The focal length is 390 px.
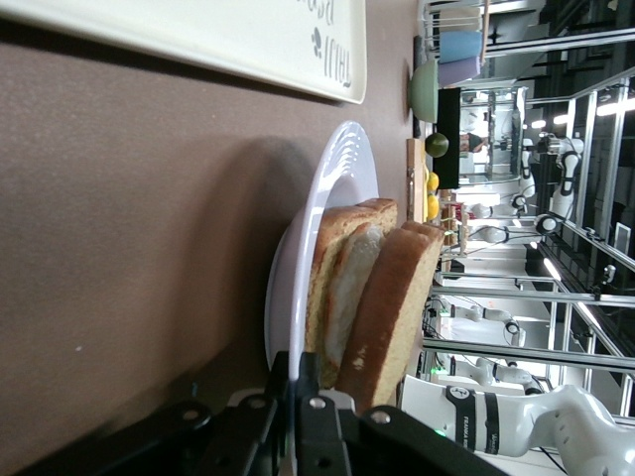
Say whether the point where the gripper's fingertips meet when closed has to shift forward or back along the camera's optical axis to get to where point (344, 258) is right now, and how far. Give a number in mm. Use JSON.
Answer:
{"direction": "forward", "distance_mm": 28}

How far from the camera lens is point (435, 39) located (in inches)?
41.67

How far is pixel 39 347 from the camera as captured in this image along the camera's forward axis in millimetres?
89

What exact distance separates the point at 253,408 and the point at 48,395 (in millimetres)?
53

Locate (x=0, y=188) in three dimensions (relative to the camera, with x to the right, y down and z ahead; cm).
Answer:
(-6.8, -1.1, 8.1)

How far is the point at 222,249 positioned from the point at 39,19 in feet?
0.317

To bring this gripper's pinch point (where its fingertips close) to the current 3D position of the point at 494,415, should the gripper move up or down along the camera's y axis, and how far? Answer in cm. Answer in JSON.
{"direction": "down", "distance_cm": 26.0}

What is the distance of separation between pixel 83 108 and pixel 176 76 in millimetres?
41

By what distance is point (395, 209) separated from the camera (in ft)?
0.905

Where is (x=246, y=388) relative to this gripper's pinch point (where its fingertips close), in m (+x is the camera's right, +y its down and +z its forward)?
(-0.025, 0.006, 0.016)

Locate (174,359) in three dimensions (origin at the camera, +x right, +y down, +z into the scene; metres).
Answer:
(-0.051, 0.041, 0.133)

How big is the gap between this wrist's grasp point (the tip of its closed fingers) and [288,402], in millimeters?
34

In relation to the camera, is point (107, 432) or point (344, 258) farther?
point (344, 258)

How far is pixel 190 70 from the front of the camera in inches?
5.45

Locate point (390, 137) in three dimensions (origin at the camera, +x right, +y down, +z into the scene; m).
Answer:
(0.109, -0.164, 0.600)

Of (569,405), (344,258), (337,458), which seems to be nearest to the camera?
(337,458)

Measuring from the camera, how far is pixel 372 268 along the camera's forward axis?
7.27 inches

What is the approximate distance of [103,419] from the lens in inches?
4.18

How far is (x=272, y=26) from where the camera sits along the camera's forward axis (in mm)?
196

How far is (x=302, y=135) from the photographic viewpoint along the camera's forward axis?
24.2cm

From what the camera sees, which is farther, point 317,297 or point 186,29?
point 317,297

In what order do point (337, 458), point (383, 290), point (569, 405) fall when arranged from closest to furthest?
point (337, 458), point (383, 290), point (569, 405)

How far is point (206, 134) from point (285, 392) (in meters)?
0.100

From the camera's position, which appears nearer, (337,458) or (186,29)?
(337,458)

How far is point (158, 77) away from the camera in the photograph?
4.85 inches

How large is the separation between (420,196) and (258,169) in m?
0.840

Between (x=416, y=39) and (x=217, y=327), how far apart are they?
96.0 cm
